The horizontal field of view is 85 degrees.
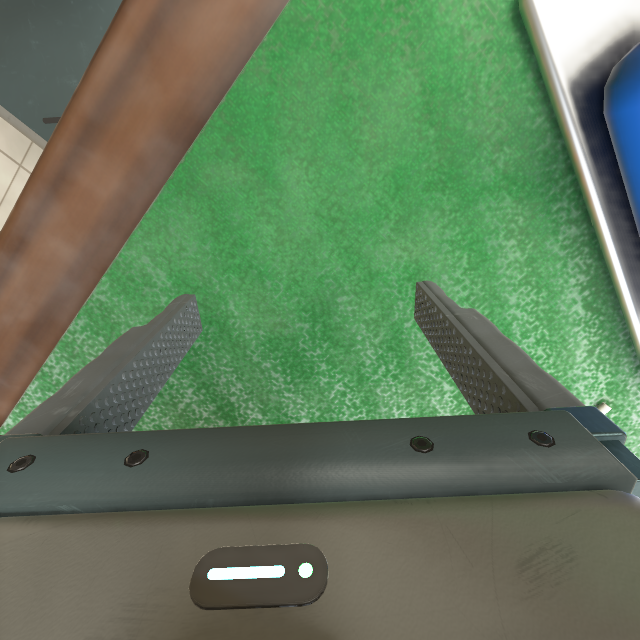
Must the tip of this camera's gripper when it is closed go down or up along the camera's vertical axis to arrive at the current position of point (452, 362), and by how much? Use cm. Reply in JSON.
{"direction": "down", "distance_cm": 2.6}

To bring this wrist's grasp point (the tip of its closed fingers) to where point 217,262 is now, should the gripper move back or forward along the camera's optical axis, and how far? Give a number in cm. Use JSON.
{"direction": "forward", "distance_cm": 5.6}

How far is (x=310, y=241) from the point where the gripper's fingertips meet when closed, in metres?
0.071

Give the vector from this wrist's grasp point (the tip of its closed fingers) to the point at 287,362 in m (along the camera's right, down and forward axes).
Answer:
(-0.020, 0.045, 0.092)

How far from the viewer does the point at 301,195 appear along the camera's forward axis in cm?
24.5

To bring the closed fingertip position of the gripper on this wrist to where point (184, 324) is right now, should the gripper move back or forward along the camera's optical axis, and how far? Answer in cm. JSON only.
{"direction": "back", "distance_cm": 2.2}

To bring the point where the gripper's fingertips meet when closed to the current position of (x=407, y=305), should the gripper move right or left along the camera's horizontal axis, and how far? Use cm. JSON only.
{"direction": "right", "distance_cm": 7.8}

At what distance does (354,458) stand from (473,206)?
235 millimetres

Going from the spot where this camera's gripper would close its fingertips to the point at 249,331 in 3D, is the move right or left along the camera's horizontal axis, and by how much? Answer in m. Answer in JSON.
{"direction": "left", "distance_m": 0.050}

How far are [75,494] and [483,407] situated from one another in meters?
0.116

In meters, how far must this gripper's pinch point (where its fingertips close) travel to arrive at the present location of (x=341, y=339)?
0.090

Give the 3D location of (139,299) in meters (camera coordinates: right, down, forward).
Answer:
(-0.143, -0.016, 0.276)

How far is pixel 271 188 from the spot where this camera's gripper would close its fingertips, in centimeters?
9.5

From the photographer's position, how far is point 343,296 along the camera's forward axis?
0.905ft

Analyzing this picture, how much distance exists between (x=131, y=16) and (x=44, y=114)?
670 millimetres

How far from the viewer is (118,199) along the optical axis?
0.828 feet

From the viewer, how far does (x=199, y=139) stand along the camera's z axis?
231 millimetres

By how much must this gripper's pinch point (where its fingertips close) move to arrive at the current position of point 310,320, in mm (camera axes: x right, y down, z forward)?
(0, 8, 76)

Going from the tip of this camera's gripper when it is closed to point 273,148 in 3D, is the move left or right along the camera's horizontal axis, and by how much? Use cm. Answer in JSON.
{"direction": "left", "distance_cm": 2.3}

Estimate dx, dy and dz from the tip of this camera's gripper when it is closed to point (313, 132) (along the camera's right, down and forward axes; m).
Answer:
(0.004, -0.116, 0.022)
